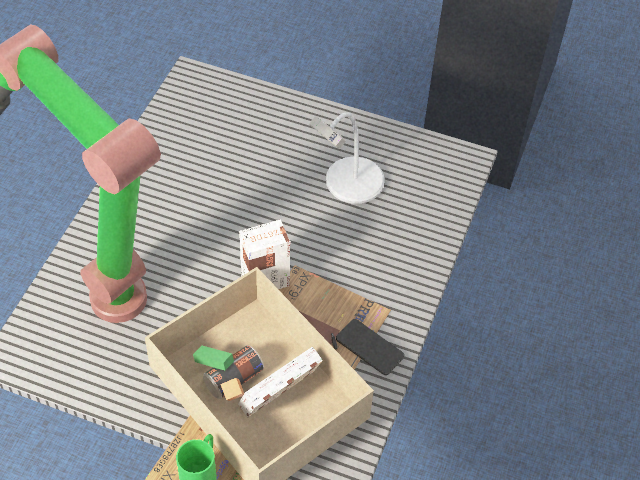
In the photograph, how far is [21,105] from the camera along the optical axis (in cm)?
410.3

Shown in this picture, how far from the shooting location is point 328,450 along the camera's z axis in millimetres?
2422

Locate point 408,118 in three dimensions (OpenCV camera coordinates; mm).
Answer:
(320, -439, 4121)

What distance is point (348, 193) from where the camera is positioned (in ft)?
9.250

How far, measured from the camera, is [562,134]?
4.096 m

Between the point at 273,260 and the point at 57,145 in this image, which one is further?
the point at 57,145

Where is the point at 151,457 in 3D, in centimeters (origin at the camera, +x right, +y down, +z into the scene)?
(-48.7, 62.8, 329.8)

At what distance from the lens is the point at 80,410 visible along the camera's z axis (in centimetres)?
246.2

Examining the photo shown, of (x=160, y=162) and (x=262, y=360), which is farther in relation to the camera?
(x=160, y=162)

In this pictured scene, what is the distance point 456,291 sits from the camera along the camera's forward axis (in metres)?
3.676

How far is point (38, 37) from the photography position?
239.8 centimetres

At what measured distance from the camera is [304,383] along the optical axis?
2.511 meters

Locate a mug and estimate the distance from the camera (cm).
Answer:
[196, 460], 237.0 cm

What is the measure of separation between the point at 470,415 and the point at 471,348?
23.4 centimetres

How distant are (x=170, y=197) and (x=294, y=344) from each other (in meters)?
0.524

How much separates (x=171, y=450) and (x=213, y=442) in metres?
0.105

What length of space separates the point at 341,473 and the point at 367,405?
0.497 feet

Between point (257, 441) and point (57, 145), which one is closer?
point (257, 441)

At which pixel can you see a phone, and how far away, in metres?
(370,346), 2.567 metres
